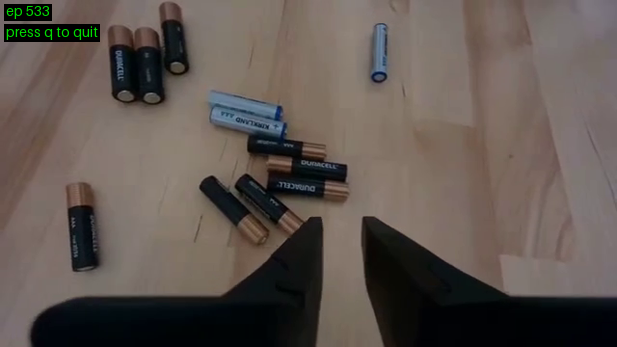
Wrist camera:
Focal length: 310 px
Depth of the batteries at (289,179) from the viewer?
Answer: 16.3 cm
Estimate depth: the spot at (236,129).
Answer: 18.1 cm
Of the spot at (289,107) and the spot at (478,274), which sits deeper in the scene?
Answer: the spot at (289,107)
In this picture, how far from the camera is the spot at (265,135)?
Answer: 17.5 cm
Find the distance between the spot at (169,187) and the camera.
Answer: 16.5 cm
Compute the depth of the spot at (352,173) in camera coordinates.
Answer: 17.7 cm
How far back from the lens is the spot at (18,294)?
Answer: 14.0 cm
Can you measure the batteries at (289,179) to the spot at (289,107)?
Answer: 5.1 cm
